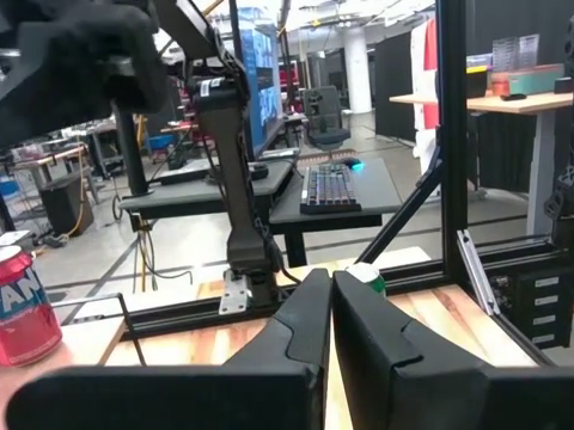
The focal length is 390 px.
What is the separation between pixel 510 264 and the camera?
727 millimetres

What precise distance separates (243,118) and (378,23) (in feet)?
16.124

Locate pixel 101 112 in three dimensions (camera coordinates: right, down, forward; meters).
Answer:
(-0.115, -0.063, 0.241)

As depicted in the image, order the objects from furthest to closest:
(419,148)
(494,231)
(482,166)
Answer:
(419,148) → (482,166) → (494,231)

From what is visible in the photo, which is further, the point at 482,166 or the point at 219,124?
the point at 482,166

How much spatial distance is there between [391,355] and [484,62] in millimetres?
3174

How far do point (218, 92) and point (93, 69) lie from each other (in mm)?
354

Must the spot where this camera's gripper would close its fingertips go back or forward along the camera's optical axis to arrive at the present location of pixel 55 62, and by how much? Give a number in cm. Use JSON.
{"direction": "forward", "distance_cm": 10.6}

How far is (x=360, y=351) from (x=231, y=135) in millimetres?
545

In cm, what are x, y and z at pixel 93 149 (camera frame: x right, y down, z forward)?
(-255.7, -86.3, 516.8)

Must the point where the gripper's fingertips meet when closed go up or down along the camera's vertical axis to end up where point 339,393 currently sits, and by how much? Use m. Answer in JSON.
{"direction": "down", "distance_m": 0.217}

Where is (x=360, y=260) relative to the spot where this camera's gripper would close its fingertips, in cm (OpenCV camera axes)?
(12.1, 6.4, 59.2)

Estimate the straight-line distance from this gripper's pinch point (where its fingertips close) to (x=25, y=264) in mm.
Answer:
423

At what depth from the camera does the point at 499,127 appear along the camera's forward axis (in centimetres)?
303.1

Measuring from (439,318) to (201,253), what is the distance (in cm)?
259.9

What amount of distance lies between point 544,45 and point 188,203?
289.7 cm

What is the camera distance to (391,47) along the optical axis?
4.633m

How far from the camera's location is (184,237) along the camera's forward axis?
11.322ft

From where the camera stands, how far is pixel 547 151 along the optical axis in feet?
7.003

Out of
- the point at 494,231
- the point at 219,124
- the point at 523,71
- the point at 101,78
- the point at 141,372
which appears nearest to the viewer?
the point at 141,372

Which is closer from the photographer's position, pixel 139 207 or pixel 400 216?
pixel 400 216

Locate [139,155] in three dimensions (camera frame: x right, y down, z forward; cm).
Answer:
(-43.5, -17.4, 114.9)

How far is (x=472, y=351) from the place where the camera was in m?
0.546

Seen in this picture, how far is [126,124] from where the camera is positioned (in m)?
1.102

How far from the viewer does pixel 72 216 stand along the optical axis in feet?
13.054

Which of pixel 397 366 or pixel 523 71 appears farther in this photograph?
pixel 523 71

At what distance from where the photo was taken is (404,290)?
72.1cm
